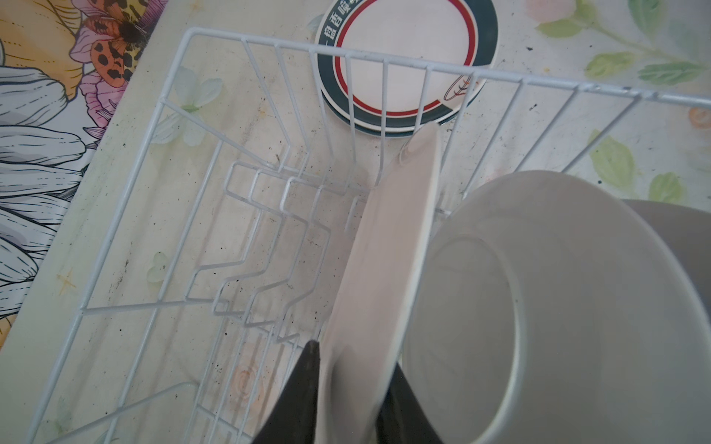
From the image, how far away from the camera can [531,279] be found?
0.100 metres

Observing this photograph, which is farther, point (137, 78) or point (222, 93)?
point (137, 78)

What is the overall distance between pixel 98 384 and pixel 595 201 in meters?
0.454

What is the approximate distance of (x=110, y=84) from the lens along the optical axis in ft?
1.157

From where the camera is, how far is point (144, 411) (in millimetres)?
263

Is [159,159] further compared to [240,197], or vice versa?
[159,159]

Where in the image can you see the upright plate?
(384,250)

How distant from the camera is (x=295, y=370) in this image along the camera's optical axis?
7.8cm

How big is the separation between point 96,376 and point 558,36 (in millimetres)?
596

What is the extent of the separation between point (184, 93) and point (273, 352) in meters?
0.317

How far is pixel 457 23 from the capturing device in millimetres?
251

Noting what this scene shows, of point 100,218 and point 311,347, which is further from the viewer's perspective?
point 100,218

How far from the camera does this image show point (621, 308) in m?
0.075

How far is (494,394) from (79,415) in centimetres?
42.4

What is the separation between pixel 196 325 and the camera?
268mm

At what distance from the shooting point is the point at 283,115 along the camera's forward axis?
29.0 cm

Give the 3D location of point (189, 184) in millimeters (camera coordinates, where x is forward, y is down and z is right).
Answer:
(299, -33, -188)

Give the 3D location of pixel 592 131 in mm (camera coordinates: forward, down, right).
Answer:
(227, -70, 225)
